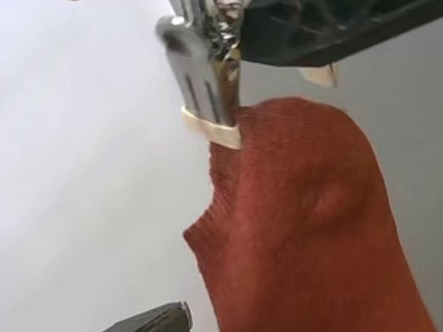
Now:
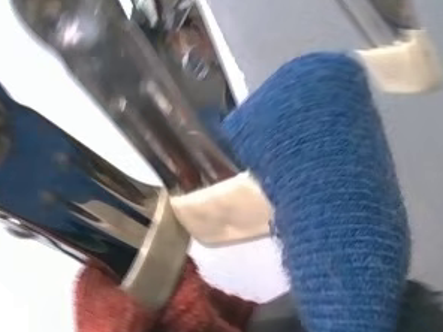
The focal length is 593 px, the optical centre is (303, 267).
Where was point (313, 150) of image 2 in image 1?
moved
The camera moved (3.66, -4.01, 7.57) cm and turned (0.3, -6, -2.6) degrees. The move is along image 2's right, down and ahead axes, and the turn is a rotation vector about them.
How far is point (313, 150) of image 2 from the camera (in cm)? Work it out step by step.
In image 1: it moved, so can't triangulate
Estimated depth ≈ 7.9 cm
